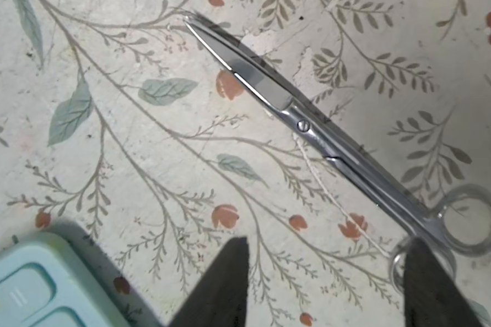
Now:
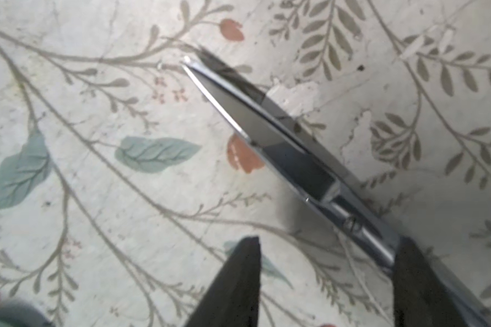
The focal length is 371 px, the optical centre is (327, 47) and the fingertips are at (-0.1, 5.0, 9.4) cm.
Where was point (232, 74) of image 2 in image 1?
[218, 29]
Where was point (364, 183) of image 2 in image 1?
[311, 100]
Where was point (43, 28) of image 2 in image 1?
[90, 7]
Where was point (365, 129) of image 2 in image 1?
[308, 60]
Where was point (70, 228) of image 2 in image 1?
[105, 155]
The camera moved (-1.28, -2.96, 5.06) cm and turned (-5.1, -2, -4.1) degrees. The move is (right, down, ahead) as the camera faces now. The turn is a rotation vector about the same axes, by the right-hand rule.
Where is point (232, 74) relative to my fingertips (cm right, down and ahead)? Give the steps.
Same point in image 1: (218, 29)
Lens distortion: small
With the camera's turn undone = (218, 29) rotated by (5.1, 2, 4.1) degrees = (234, -11)
Disparity in y = -11 - 74 = -85 px
Pixels from centre = -11 - 47 = -58 px
Depth = (focal length * move down - pixels from centre * move ahead) / disparity = (371 * (-2.96) - (-58) * 5.06) / (-85) = (-1098.16 - (-293.48)) / (-85) = -804.68 / (-85) = 9.5 cm
Right of the camera = (x - centre x) * depth / focal length = (232 - 327) * 9.5 / 371 = -2.4 cm
Down from the camera = (y - centre y) * depth / focal length = (74 - 47) * 9.5 / 371 = 0.7 cm
Offset = (right, down, depth) - fingertips = (-2.4, 0.7, 9.5) - (-0.1, 5.0, 9.4) = (-2.3, -4.3, 0.1) cm
Between the fingers? no
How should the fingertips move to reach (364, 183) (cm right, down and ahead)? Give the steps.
Same point in image 1: (311, 100)
Lens distortion: small
With the camera's turn undone = (311, 100) rotated by (5.1, 2, 4.1) degrees = (322, 66)
Disparity in y = 66 - 183 = -117 px
Pixels from centre = 66 - 47 = 19 px
Depth = (focal length * move down - pixels from centre * move ahead) / disparity = (371 * (-2.96) - 19 * 5.06) / (-117) = (-1098.16 - 96.14) / (-117) = -1194.3 / (-117) = 10.2 cm
Right of the camera ~ 1.0 cm
Down from the camera ~ 3.6 cm
Offset = (right, down, depth) - fingertips = (1.0, 3.6, 10.2) - (-0.1, 5.0, 9.4) = (1.1, -1.4, 0.8) cm
Between the fingers? maybe
